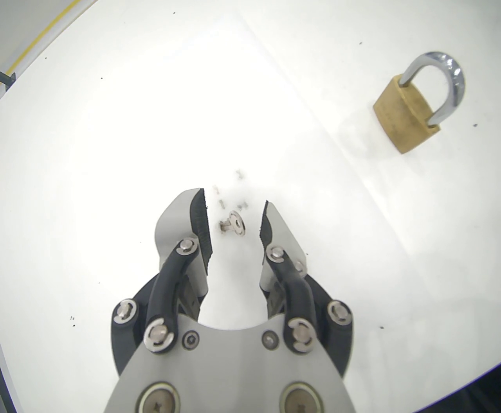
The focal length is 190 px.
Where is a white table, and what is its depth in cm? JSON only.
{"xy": [116, 137], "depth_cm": 20.3}
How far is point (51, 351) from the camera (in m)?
0.191
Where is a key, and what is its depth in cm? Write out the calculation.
Pixel: (235, 223)
Opposite edges: (231, 231), (235, 211)
Size in pixels = sqrt((235 - 231)^2 + (231 - 211)^2) = 20 px
True size: about 1.7 cm
Depth = focal length * true size / size in pixels = 190 * 1.7 / 20 = 16.1 cm
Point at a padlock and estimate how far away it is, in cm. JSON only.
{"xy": [406, 114], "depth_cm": 11.1}
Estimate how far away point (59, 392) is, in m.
0.183
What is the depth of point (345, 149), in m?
0.147
